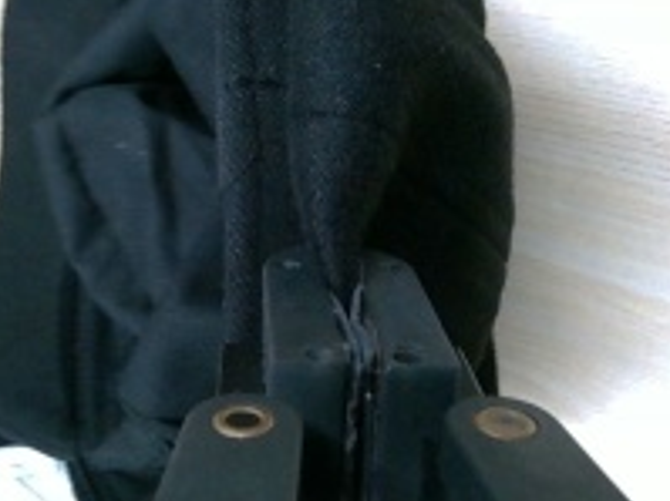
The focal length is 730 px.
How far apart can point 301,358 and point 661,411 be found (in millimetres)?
159

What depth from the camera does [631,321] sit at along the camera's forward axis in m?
0.212

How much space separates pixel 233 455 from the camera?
0.067m

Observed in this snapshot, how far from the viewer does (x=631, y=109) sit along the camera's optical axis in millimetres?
212

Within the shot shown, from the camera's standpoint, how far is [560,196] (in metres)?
0.222

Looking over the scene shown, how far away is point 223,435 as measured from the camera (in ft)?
0.231

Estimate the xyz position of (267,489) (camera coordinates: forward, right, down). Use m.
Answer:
(0.063, -0.006, 0.021)

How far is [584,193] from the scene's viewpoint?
219 millimetres

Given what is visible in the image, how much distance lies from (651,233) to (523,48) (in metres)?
0.067

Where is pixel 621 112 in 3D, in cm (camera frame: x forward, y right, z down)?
(21.3, 8.0, -3.9)

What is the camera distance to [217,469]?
6.5 centimetres

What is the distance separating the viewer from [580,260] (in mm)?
219

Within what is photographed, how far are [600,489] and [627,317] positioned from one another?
159 mm

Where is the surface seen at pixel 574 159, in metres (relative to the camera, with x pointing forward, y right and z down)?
(0.220, 0.069, -0.026)

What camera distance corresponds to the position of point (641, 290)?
21.0cm
